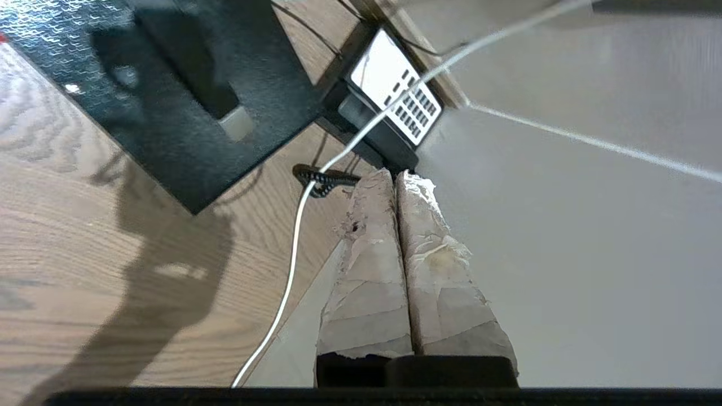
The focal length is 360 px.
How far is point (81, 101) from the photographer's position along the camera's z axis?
37.4cm

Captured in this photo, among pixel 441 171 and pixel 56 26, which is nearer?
pixel 56 26

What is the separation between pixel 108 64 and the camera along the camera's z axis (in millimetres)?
370

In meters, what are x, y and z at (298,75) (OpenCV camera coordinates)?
(-0.085, -0.173, 0.490)

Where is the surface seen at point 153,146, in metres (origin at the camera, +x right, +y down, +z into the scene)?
(-0.249, -0.069, 0.434)

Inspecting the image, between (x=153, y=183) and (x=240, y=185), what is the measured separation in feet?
0.362

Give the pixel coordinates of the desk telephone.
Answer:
(395,93)

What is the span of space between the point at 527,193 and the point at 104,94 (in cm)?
53.5

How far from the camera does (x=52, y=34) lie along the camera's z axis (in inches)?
13.21

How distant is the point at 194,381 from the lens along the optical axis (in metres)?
0.612

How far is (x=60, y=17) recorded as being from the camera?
0.333m

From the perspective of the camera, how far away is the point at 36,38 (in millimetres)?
331

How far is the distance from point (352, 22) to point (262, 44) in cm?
13.4

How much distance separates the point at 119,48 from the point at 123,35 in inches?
0.54

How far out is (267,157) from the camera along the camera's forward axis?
0.523m

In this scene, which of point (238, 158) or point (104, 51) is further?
point (238, 158)

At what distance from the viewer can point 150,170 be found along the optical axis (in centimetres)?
44.6
